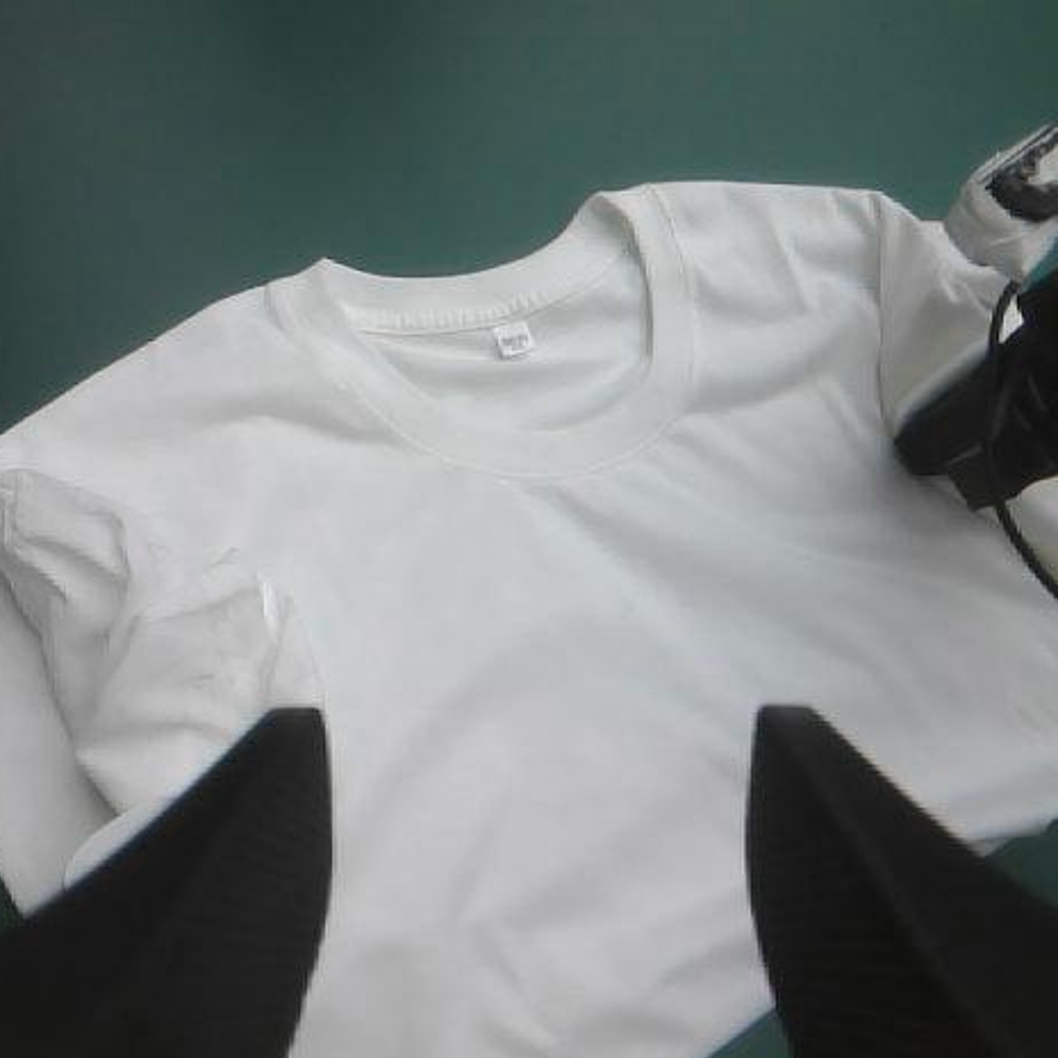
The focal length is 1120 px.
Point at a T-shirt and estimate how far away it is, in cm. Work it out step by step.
Position in the image: (544, 513)
Edge pixels: (359, 272), (759, 1015)
Span in the image = sqrt((759 - 359)^2 + (1015 - 272)^2) = 844 px
Real span: about 33.5 cm
Distance from the camera = focal length * real span / span in the image = 1120 * 33.5 / 844 = 44.5 cm
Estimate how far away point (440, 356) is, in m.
0.481
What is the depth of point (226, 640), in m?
0.393
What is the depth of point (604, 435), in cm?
48.5
